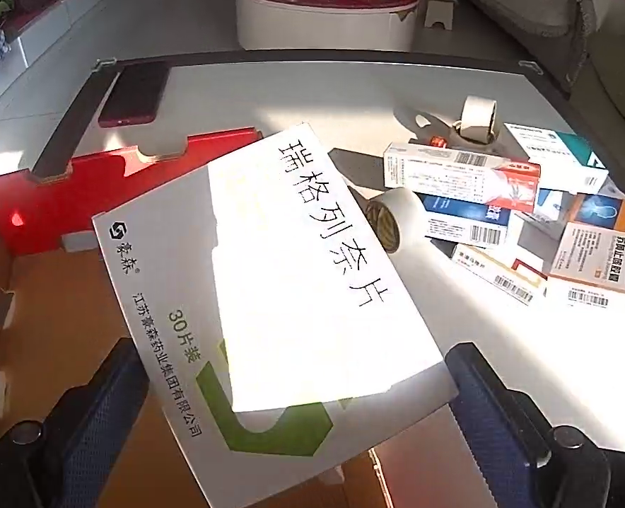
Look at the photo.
Find the depth of point (170, 91). I need it in centimeters. Round it. Answer in a sentence.
Answer: Judging by eye, point (170, 91) is 48cm from the camera.
Find the depth of point (550, 171). I need it in centimeters. Round it. Answer in a sentence.
Answer: Judging by eye, point (550, 171) is 31cm from the camera.
Find the depth of point (78, 322). I need it in centimeters. Round it. Answer in a sentence.
Answer: Judging by eye, point (78, 322) is 28cm from the camera.
Find the depth of point (152, 325). I need it in centimeters. Round it. Answer in a sentence.
Answer: Judging by eye, point (152, 325) is 10cm from the camera.
Find the depth of point (200, 429). I need it in centimeters. Round it. Answer in a sentence.
Answer: Judging by eye, point (200, 429) is 9cm from the camera.
Find the depth of point (362, 400). I need it in centimeters. Round it. Answer in a sentence.
Answer: Judging by eye, point (362, 400) is 10cm from the camera.
Under 18cm from the camera, point (103, 200)?
Answer: no
